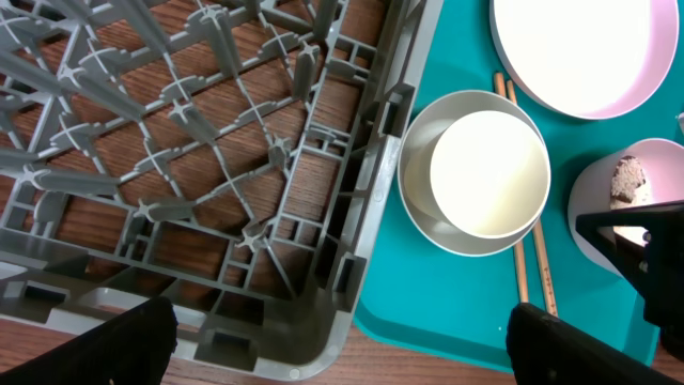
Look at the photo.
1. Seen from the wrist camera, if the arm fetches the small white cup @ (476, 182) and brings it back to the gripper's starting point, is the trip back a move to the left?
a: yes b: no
a
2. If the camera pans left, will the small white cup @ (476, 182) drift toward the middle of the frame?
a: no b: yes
a
